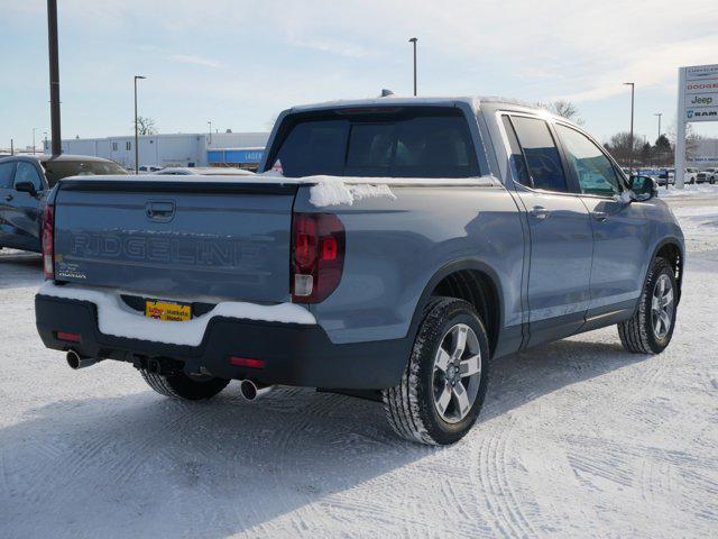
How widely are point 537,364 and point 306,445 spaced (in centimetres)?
256

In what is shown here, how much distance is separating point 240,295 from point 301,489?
0.92 metres

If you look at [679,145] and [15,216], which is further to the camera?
[679,145]

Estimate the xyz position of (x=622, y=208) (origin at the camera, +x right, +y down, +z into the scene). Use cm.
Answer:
(190, -44, 620)

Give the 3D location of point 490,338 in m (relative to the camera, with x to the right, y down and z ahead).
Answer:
(0.76, 0.40, 4.93)

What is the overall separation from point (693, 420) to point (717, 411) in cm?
29

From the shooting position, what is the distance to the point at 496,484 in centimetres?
394

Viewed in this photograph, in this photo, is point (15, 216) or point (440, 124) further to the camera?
point (15, 216)

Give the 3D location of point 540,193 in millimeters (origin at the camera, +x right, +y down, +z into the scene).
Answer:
(1114, -466, 5281)

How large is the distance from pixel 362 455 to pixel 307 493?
0.57 m

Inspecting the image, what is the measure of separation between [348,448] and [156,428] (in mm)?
1144

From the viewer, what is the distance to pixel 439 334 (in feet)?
14.0

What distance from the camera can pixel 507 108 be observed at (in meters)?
5.33

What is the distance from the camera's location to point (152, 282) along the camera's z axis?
13.5ft

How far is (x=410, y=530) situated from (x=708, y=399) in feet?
9.33

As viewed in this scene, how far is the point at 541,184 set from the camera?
5.40m

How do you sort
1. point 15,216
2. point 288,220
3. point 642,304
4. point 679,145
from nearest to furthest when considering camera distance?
point 288,220 < point 642,304 < point 15,216 < point 679,145

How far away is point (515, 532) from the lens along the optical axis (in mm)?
3412

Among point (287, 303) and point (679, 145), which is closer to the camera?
point (287, 303)

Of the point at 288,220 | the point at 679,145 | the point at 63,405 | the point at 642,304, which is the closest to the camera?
the point at 288,220

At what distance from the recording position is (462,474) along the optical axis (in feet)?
13.4

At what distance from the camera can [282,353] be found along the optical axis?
3703 mm

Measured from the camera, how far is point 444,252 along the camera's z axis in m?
4.27
